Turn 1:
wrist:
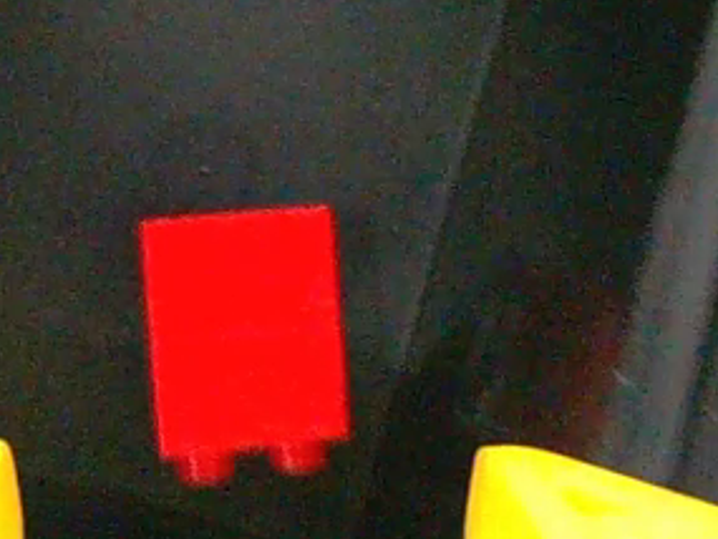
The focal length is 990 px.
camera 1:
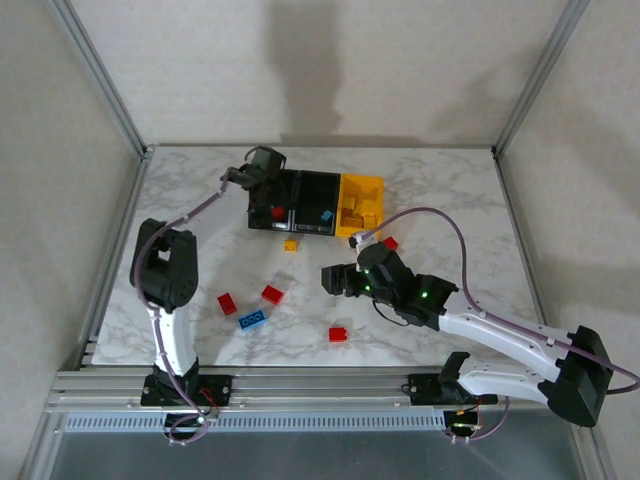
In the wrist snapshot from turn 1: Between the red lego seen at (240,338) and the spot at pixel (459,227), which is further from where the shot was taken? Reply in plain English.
The spot at pixel (459,227) sits farther back.

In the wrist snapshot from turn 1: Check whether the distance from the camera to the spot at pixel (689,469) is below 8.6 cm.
No

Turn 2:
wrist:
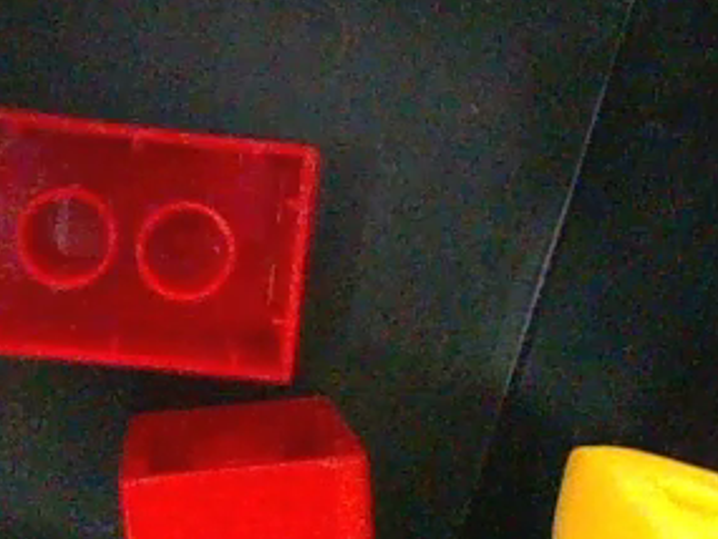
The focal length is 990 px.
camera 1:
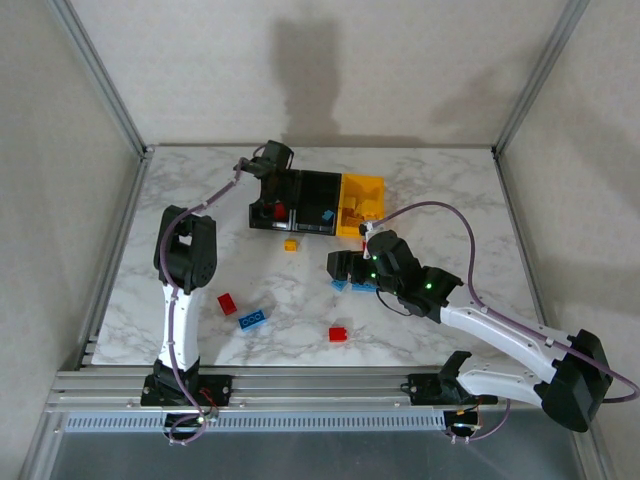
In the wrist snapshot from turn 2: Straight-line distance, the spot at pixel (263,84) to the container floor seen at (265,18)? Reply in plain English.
It comes to 1.0 cm.

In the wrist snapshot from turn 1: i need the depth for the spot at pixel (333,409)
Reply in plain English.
Depth: 16.4 cm.

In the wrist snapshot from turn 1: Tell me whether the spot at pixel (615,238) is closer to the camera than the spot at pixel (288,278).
Yes

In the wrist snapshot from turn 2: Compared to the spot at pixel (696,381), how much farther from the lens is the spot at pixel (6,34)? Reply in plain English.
The spot at pixel (6,34) sits 2.2 cm further back.

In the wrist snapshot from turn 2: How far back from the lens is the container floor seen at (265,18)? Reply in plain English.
Estimated at 15.3 cm.

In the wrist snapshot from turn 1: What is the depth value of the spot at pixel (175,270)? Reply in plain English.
Looks like 15.7 cm.

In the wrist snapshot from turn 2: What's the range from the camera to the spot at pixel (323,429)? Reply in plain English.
It's 13.8 cm away.

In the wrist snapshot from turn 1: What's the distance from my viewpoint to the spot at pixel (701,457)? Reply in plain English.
Close to 13.1 cm.

